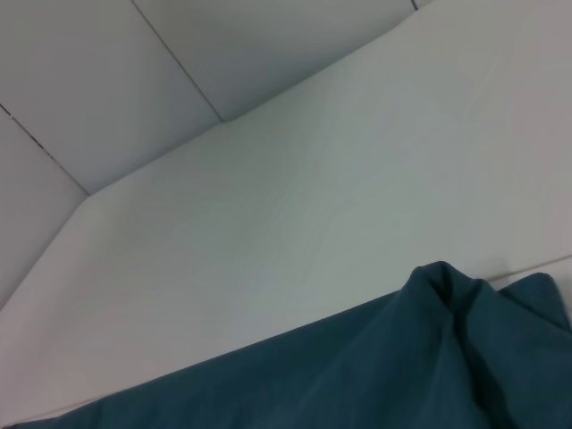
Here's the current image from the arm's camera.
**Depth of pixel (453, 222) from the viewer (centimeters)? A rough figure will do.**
About 42 centimeters.

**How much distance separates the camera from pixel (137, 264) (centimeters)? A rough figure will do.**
About 75 centimeters.

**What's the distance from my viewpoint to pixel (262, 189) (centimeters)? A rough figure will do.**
68 centimeters or so.

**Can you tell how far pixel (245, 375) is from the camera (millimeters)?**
Roughly 436 millimeters.

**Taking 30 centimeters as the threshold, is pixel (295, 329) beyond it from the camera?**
Yep.

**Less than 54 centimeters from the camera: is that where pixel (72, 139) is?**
Nope.

